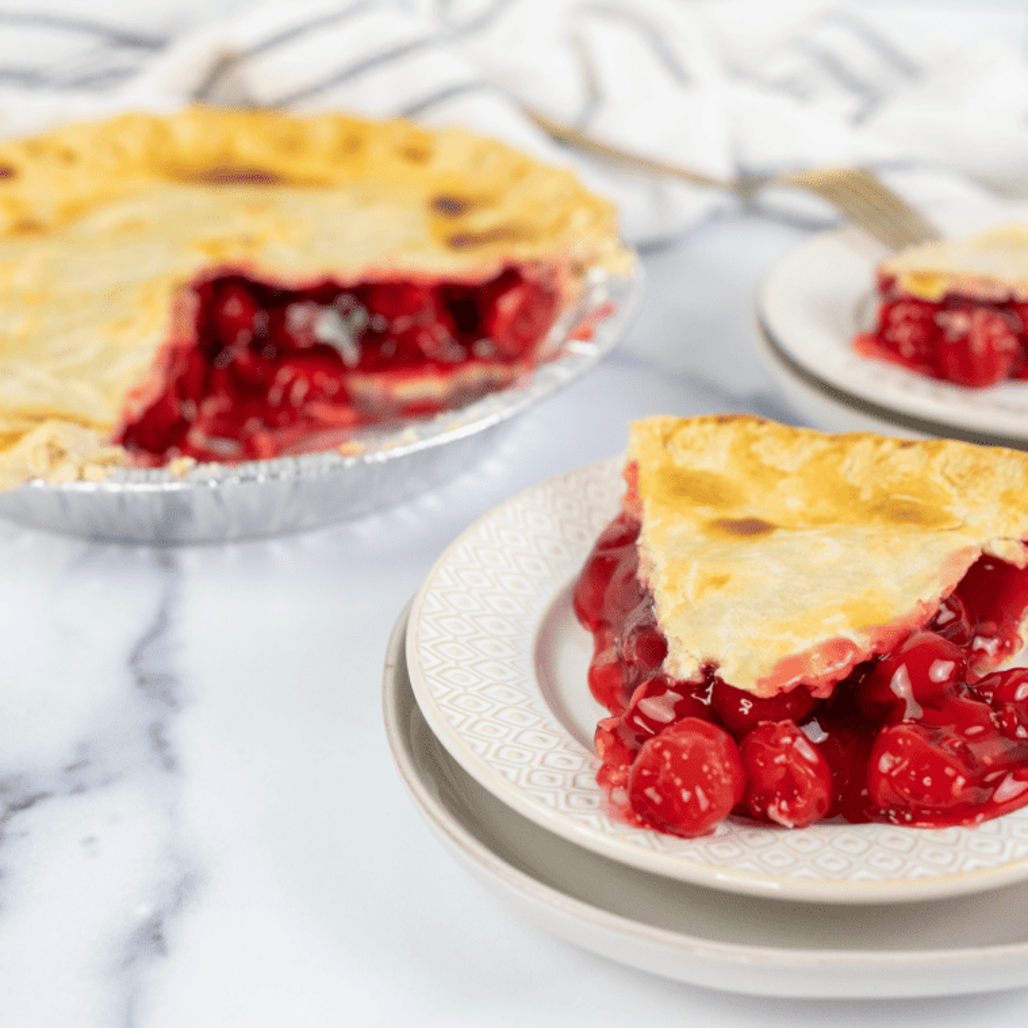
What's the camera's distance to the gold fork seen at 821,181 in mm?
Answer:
about 667 millimetres
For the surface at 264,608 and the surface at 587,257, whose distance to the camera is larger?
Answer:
the surface at 587,257
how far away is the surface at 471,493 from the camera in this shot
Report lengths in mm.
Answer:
about 558 millimetres
